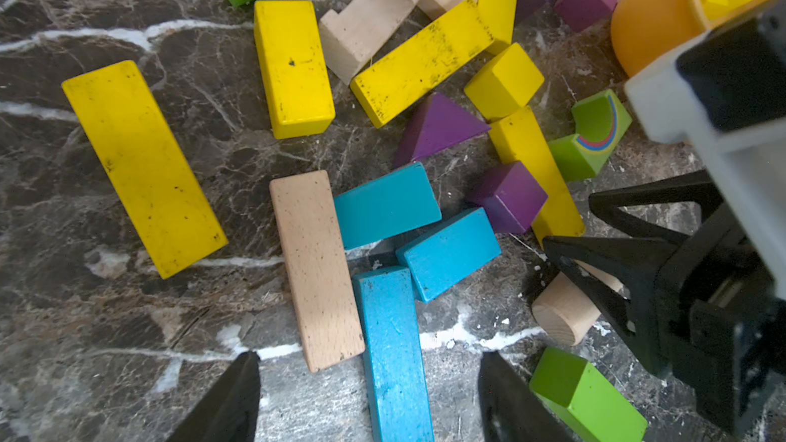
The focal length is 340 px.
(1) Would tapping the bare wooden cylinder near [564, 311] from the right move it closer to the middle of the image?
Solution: yes
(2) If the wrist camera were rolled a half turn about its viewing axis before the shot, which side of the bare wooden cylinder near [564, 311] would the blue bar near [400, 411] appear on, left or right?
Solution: right
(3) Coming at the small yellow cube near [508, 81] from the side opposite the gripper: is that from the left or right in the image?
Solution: right
